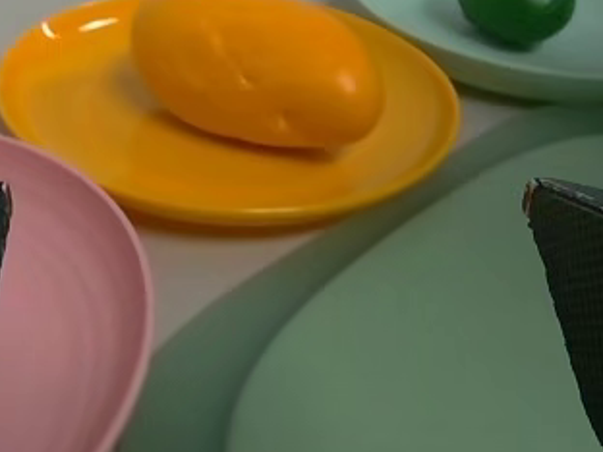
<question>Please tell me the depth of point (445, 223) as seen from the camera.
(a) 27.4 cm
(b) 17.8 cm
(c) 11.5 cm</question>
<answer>a</answer>
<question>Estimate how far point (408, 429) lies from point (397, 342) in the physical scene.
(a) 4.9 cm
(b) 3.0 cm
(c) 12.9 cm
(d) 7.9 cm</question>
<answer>b</answer>
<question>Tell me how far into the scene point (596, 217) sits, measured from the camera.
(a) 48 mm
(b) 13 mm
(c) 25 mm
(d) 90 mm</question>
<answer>d</answer>
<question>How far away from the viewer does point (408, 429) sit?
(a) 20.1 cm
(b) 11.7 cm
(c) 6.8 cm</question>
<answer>a</answer>
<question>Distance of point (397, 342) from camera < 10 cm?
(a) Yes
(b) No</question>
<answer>b</answer>
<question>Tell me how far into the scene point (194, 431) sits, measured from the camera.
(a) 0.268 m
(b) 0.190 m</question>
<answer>b</answer>
